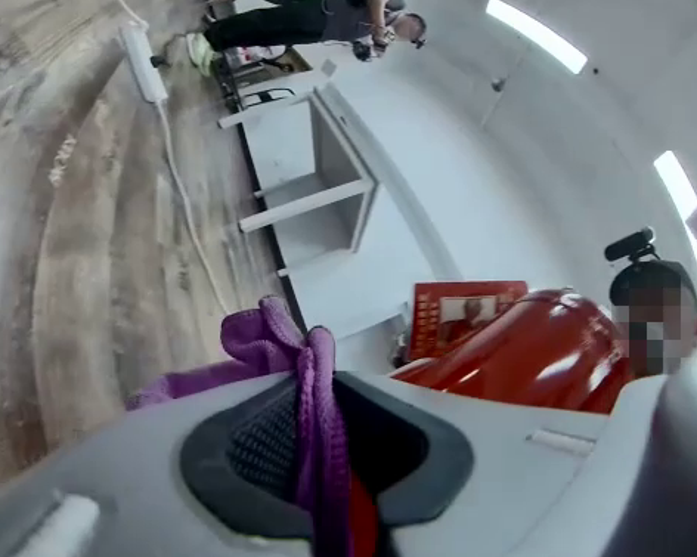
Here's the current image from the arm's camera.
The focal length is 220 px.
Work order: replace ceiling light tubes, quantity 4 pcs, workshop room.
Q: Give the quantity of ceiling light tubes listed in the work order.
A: 4 pcs
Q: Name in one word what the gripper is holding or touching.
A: Cloth
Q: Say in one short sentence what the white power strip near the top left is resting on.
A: The white power strip is on the wood-look floor.
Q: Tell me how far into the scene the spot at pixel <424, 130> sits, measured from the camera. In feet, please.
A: 8.1
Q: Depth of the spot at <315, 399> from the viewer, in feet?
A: 0.3
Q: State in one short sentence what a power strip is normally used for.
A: It is used to plug several electrical devices into one outlet.
